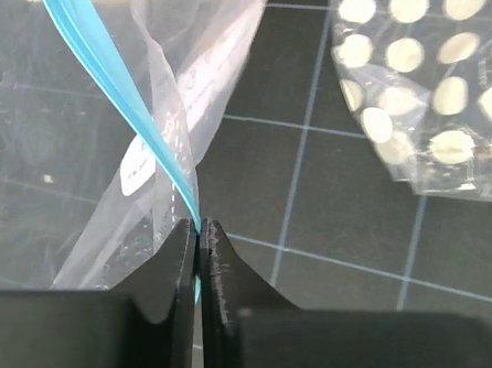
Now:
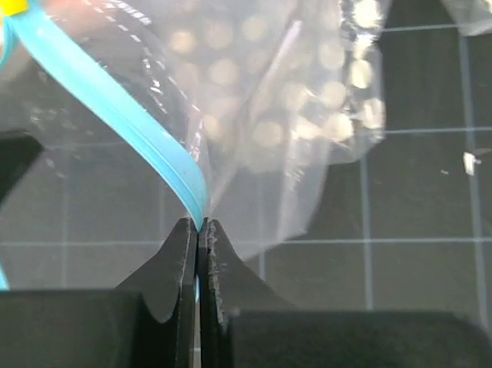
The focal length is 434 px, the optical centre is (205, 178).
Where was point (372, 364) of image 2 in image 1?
on the gripper
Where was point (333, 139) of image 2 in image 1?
out of view
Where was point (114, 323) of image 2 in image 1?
on the gripper
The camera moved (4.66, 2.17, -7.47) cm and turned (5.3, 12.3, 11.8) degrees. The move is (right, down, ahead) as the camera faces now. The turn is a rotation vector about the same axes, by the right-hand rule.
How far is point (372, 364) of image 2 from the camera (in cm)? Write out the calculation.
In image 1: it moves with the camera, so can't triangulate
Depth by eye ≈ 3.2 cm
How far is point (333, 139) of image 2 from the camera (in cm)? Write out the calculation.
In image 1: out of view, so can't triangulate
Depth by eye ≈ 43.0 cm
